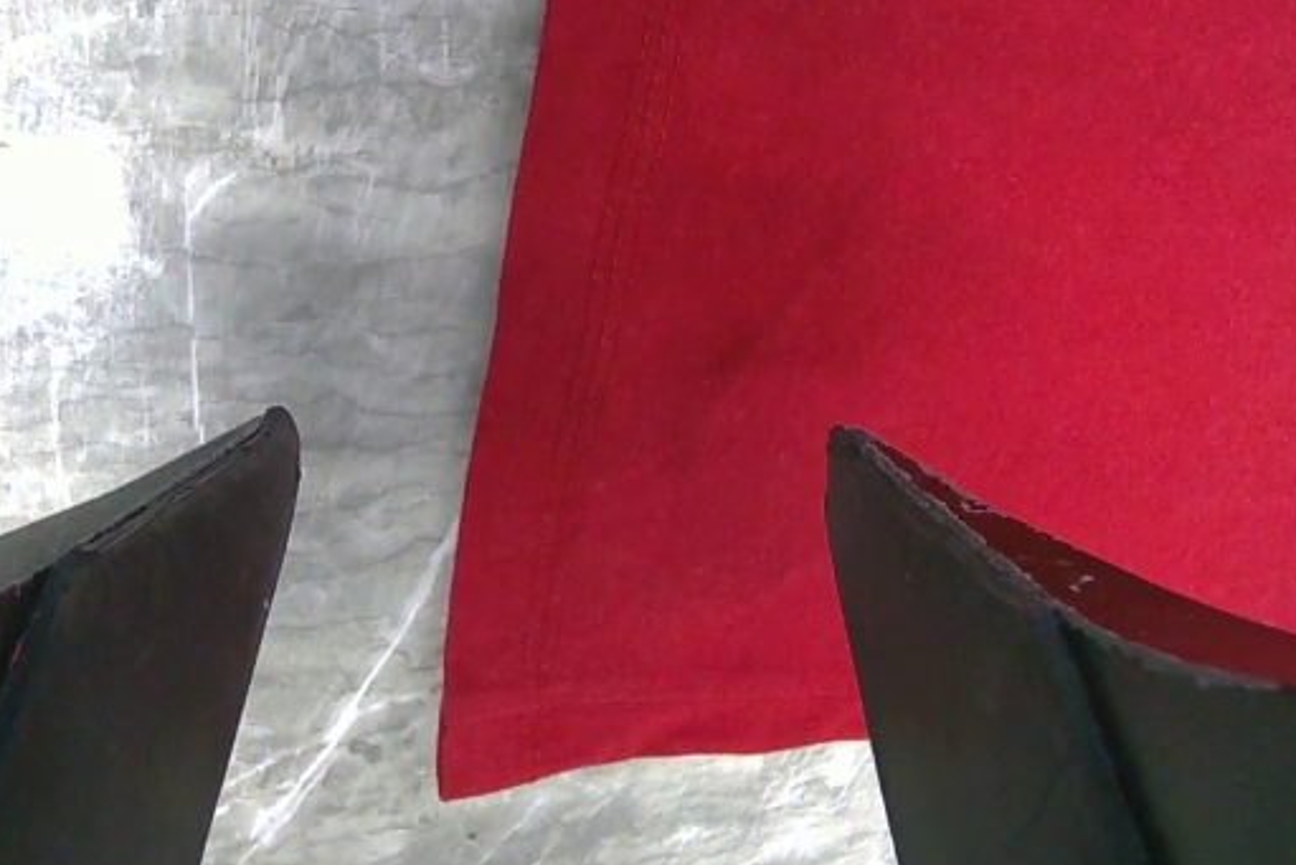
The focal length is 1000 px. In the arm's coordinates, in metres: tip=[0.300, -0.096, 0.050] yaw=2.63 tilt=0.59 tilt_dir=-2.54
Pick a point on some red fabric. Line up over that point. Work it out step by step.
Red fabric: at (970, 128)
Where the gripper would land: (507, 350)
Gap right in the image: about 0.092 m
Gap up in the image: about 0.039 m
Image right, in the arm's axes = (cos(yaw), sin(yaw)) = (cos(2.63), sin(2.63)) = (-0.872, 0.490)
Image up, in the arm's axes = (-sin(yaw), cos(yaw)) = (-0.490, -0.872)
Move = gap right * image right + gap up * image up = 0.092 * (-0.872, 0.490) + 0.039 * (-0.490, -0.872) = (-0.099, 0.011) m
New position = tip + move = (0.300, -0.096) + (-0.099, 0.011) = (0.201, -0.085) m
Distance to move = sqrt((-0.099)^2 + 0.011^2) = 0.100 m
Lined up already (within 0.02 m)? 0.100 >= 0.02, so no
